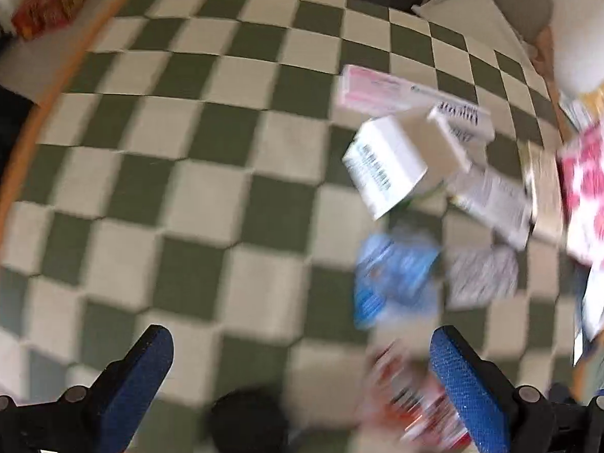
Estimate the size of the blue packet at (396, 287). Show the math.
Physical size ≈ 9.1 cm
Endpoints: (396, 319), (397, 231)
Size in the image = sqrt((397 - 396)^2 + (319 - 231)^2) = 88 px
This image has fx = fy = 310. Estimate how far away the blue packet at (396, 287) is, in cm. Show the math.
Depth = focal length * physical size / size in the image = 310 * 9.1 / 88 = 32.1 cm
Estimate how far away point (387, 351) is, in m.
0.287
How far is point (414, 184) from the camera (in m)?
0.275
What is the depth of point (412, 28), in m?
0.416
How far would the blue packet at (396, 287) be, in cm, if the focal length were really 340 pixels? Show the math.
Depth = focal length * physical size / size in the image = 340 * 9.1 / 88 = 35.2 cm
